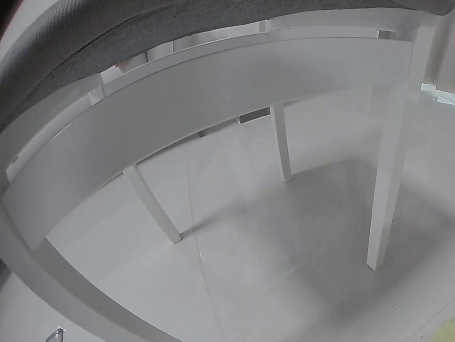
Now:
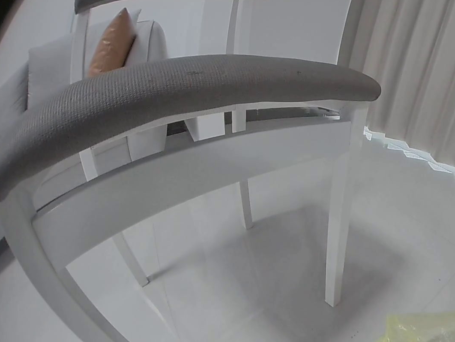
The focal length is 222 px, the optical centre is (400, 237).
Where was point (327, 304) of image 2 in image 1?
[369, 266]
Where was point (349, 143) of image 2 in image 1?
[408, 71]
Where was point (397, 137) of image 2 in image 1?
[449, 89]
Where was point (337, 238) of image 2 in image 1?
[386, 194]
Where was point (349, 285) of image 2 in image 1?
[393, 247]
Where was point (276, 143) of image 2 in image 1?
[310, 58]
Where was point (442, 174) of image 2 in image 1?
out of view
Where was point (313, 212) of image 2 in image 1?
[357, 166]
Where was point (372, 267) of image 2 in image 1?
[420, 229]
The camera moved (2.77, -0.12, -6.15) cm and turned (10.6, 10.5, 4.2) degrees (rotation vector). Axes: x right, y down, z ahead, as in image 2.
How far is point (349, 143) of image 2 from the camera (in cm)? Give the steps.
In image 1: (408, 71)
Lens distortion: too large to triangulate
Estimated depth ≈ 26.4 cm
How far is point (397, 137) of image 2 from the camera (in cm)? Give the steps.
In image 1: (449, 89)
Lens distortion: too large to triangulate
Estimated depth ≈ 158.1 cm
